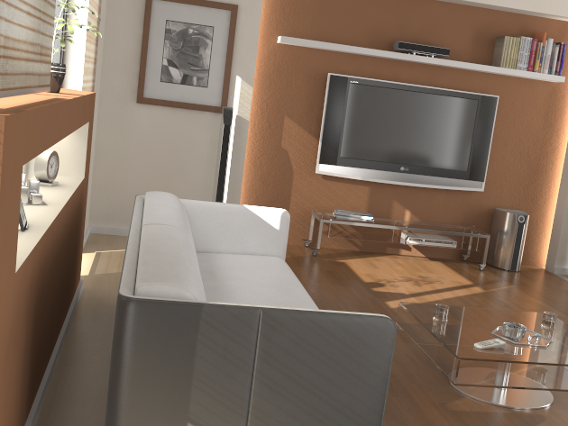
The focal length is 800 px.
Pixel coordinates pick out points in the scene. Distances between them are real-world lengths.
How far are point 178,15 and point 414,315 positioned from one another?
356 cm

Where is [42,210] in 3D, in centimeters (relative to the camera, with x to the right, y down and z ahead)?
(-100, -1, 337)

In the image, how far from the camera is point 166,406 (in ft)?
8.35

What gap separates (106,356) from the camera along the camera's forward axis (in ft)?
12.6

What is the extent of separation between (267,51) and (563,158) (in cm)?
298

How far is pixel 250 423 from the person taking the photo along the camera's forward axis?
2603 millimetres

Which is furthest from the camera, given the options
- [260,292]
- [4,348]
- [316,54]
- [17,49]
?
[316,54]

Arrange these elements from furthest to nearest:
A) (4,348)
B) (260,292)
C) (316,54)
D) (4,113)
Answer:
(316,54) > (260,292) > (4,348) > (4,113)

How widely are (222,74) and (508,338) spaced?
144 inches

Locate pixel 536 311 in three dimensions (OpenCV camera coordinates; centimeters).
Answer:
(186, 72, 580)

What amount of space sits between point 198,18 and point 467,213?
3.01m

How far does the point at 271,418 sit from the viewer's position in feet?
8.56

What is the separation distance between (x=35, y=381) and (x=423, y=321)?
1890mm

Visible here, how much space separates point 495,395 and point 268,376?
1733mm

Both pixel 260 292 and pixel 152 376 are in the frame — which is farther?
pixel 260 292

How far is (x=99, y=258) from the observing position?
19.0ft

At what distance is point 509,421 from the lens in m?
3.59

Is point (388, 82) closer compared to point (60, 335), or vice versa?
point (60, 335)

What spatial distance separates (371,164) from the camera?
23.4ft

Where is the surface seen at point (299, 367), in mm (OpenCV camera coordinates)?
(52, 505, 2596)

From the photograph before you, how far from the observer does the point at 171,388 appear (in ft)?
8.33

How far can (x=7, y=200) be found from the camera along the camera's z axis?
2089mm

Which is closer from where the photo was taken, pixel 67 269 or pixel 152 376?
pixel 152 376
